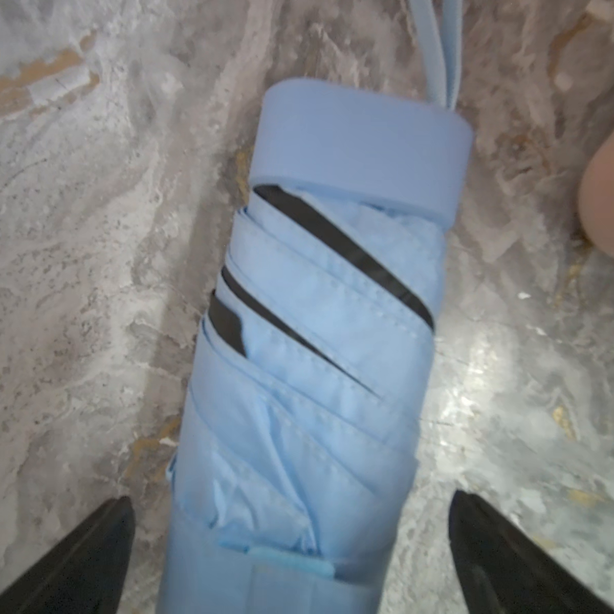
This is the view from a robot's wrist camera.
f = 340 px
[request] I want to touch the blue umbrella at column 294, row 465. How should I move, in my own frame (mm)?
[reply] Right by 1 mm; up by 28 mm; back by 10 mm
